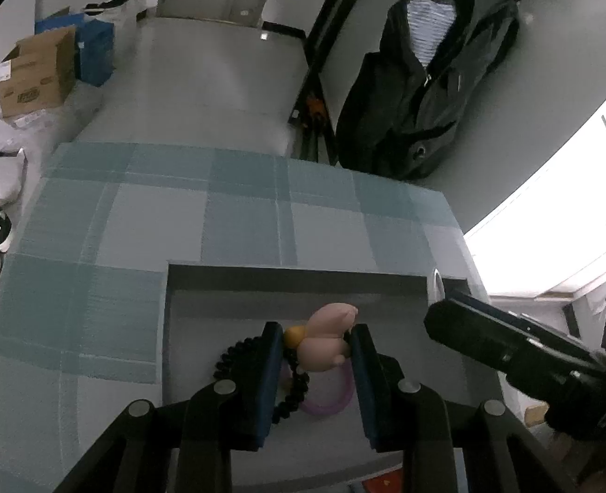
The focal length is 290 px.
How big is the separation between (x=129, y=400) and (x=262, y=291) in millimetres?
98

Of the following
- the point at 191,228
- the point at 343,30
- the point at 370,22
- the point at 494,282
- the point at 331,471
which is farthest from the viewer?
the point at 343,30

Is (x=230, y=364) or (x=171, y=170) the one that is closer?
(x=230, y=364)

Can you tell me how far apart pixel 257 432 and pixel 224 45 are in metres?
1.885

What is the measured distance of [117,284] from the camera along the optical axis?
15.2 centimetres

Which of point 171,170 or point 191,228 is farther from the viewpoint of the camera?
point 171,170

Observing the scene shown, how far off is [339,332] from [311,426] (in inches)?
3.04

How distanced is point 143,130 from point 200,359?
3.041ft

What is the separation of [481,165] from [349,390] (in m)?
0.422

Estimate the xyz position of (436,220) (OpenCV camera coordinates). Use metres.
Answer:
(0.151, -0.031, 0.302)

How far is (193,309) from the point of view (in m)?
0.144

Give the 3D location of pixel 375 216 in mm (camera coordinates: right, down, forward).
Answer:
(69, -29, 269)

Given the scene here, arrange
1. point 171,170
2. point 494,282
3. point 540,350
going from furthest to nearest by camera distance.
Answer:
point 494,282 → point 171,170 → point 540,350

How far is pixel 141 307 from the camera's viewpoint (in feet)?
0.496

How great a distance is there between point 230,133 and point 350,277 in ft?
3.042

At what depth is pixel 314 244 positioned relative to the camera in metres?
0.225

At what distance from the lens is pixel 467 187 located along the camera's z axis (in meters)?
0.429

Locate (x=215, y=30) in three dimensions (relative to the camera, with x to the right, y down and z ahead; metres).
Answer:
(-0.620, -1.510, 1.518)

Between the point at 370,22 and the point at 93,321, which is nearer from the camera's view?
the point at 93,321

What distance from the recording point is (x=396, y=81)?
38.8 cm

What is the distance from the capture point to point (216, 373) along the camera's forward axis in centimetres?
14.0

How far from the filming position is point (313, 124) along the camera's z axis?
1.019m

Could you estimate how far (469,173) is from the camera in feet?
1.389
